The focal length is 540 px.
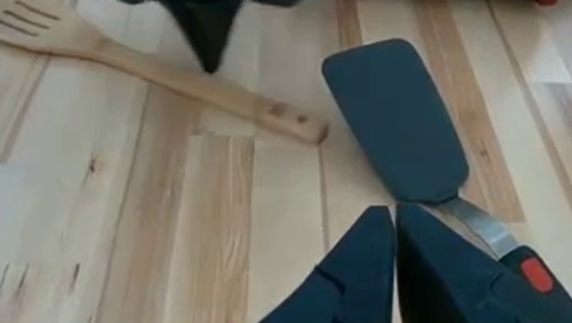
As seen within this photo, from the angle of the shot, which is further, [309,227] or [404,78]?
[404,78]

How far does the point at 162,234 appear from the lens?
327mm

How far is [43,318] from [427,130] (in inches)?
9.87

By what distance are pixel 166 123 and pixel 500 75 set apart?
0.268 meters

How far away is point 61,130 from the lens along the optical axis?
37.9 cm

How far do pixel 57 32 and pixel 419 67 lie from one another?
28.8cm

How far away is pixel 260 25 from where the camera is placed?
45.8cm

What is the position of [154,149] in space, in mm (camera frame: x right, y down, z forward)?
(-86, -8, 368)

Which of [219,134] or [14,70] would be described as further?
[14,70]

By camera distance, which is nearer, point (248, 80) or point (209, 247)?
point (209, 247)

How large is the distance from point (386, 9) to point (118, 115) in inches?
9.91

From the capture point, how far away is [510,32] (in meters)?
0.467

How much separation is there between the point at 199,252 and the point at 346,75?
0.492ft

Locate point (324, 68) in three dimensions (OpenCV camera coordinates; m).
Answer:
(0.027, -0.063, 0.363)

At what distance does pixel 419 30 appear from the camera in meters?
0.462

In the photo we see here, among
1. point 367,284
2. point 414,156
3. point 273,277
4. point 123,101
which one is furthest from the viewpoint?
point 123,101

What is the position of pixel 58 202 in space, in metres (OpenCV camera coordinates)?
(-0.135, 0.024, 0.341)

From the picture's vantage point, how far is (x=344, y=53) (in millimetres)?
369

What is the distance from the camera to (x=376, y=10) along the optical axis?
0.480m

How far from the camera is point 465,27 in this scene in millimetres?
468

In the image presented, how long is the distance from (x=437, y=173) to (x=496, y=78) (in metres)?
0.131

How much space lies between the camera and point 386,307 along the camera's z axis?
0.065 meters

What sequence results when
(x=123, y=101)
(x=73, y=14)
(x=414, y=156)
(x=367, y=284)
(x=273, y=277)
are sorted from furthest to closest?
(x=73, y=14) > (x=123, y=101) > (x=414, y=156) > (x=273, y=277) > (x=367, y=284)
